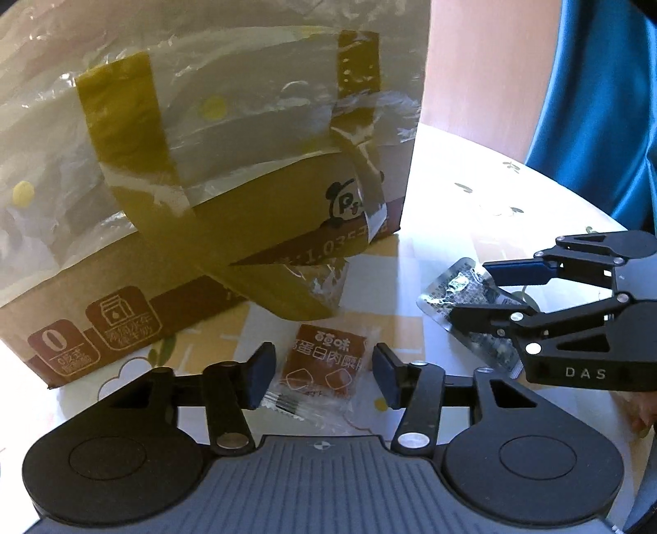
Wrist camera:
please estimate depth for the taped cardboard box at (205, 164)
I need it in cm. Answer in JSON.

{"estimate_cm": 12}

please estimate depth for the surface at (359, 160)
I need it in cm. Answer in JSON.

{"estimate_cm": 16}

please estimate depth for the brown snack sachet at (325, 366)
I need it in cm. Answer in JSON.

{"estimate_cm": 16}

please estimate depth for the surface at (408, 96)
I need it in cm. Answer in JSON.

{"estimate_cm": 16}

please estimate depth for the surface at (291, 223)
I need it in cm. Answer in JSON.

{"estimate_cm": 17}

